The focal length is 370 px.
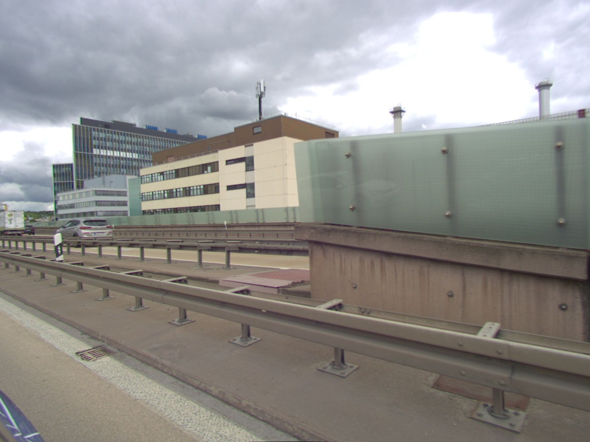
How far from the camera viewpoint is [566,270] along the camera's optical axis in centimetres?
296

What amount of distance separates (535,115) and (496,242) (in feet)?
3.55

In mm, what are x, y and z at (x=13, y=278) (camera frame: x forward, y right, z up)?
(9234, -7097, -1401)

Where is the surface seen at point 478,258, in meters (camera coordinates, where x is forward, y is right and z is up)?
(3.37, 1.68, -0.34)

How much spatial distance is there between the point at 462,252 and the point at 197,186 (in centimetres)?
7816

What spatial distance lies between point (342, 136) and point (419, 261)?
65.8 inches

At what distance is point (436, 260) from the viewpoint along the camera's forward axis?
360 centimetres

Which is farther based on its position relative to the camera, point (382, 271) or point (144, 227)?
point (144, 227)

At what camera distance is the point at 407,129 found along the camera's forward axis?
12.4ft

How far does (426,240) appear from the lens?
3.54 m

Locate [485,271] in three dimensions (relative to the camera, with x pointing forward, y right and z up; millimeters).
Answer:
(3337, 1718, -447)

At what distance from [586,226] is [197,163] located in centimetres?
7865

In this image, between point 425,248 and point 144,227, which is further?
point 144,227

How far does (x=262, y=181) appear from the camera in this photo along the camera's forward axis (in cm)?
5511

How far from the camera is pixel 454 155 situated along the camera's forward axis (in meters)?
3.51

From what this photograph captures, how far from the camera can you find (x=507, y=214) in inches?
133

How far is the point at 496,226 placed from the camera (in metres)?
3.40

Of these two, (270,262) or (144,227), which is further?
(144,227)

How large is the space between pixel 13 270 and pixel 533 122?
42.3ft

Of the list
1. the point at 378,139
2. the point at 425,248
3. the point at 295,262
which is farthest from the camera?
the point at 295,262

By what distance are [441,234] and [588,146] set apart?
1.28 m

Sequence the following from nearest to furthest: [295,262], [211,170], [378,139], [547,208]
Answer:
[547,208], [378,139], [295,262], [211,170]

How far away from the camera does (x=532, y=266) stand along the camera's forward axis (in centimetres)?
310
